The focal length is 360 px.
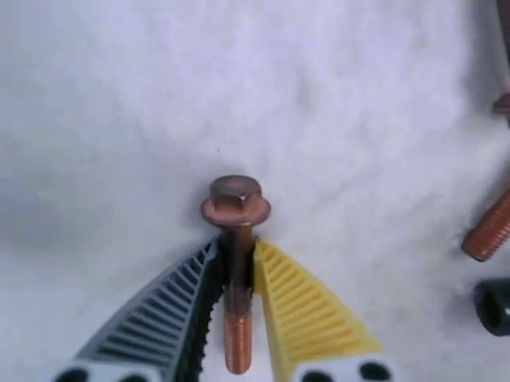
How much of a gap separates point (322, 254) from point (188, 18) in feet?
0.289

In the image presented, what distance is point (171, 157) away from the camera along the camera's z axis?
4.67 inches

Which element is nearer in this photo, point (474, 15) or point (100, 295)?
point (474, 15)

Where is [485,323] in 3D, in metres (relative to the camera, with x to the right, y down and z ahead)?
(0.082, 0.047, 0.128)

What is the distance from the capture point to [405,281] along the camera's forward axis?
0.132 meters

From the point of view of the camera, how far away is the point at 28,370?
14.9 cm

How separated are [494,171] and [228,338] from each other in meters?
0.107

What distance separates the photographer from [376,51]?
10.7cm

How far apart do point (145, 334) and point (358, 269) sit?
0.257 feet

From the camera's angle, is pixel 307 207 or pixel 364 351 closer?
pixel 364 351

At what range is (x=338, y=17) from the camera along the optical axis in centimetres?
10.4

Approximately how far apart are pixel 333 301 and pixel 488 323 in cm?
7.0

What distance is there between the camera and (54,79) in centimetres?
11.1

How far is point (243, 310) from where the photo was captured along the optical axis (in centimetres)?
12.5

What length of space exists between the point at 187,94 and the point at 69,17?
4.0 cm

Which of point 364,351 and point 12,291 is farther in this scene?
point 12,291

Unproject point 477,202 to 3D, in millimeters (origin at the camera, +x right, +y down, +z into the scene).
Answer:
(74, 3, 121)

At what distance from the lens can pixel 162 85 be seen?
111 mm

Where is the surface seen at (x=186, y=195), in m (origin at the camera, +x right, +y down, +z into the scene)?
(-0.024, 0.001, 0.123)

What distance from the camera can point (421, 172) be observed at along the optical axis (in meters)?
0.119

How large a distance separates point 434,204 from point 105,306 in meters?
0.125
